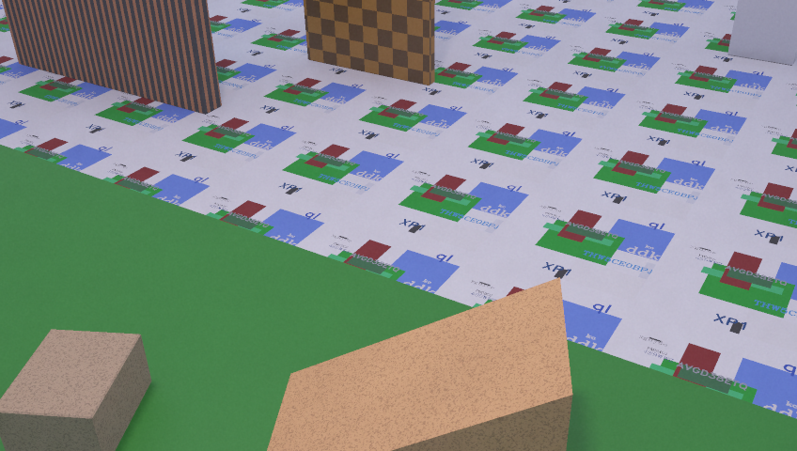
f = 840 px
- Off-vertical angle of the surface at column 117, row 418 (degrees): 0 degrees
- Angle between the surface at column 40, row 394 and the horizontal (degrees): 0 degrees
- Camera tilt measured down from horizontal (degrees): 32 degrees
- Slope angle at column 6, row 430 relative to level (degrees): 90 degrees
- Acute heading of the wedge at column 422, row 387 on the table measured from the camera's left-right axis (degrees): 6 degrees
